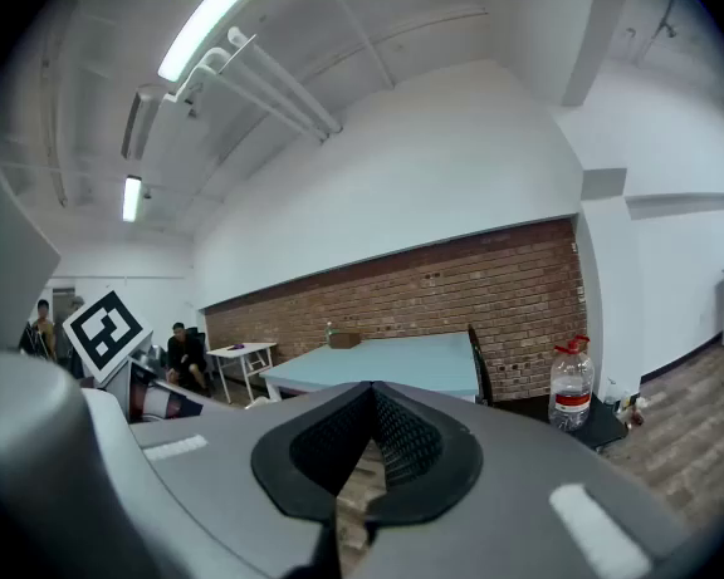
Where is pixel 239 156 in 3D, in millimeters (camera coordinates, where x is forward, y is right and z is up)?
(1932, -1603, 1718)

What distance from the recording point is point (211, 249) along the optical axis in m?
2.875

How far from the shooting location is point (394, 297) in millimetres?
1464

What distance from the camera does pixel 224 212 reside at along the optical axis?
8.694 feet

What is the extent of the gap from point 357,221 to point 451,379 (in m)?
1.266

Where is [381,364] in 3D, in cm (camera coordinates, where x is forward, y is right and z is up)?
(93.9, 9.9, -39.2)

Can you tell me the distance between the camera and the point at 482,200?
102.0 cm

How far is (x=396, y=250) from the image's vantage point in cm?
131.6

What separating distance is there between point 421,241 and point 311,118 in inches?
66.60

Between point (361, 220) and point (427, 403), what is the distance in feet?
4.881

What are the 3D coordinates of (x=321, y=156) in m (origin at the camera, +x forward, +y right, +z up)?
(1.648, -0.417, 1.323)

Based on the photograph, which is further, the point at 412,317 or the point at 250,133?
the point at 250,133

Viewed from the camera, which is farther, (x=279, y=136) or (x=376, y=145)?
(x=279, y=136)

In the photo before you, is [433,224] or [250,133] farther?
[250,133]

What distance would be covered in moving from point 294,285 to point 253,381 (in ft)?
6.148

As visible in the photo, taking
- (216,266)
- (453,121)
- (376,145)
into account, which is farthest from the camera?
(216,266)

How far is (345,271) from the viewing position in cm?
167.2

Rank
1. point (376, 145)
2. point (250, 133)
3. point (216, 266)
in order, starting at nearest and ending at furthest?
point (376, 145) → point (250, 133) → point (216, 266)

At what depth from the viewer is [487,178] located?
99.1cm

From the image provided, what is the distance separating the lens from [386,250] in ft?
4.424

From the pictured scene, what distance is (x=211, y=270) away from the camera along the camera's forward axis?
2871 millimetres

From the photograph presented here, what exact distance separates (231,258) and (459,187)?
9.485ft

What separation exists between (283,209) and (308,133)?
0.823 metres
